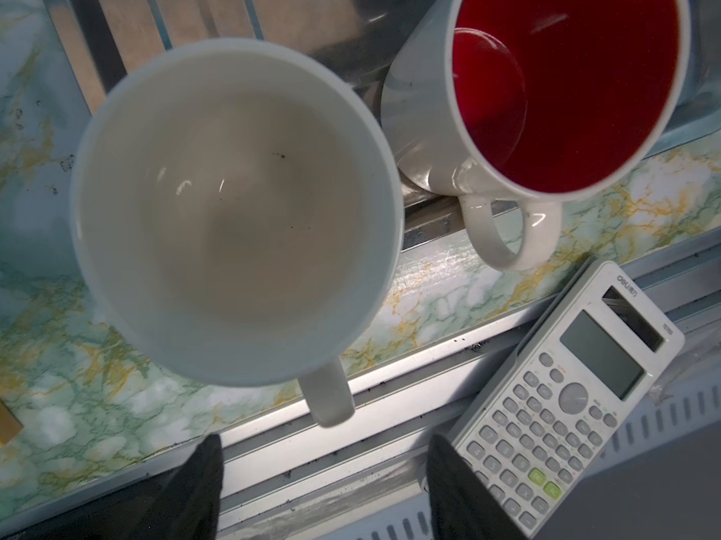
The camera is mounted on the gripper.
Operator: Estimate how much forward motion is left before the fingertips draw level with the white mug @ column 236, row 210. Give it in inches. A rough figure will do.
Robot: Moving straight along its axis, the tool tip reaches the level of the white mug @ column 236, row 210 after 4in.
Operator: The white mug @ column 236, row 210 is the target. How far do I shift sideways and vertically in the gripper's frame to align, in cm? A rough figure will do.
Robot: The sideways and vertical offset from the gripper's axis to the white mug @ column 236, row 210 is 4cm to the left and 3cm up.
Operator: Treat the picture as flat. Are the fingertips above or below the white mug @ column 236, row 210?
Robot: In the picture, the fingertips are below the white mug @ column 236, row 210.
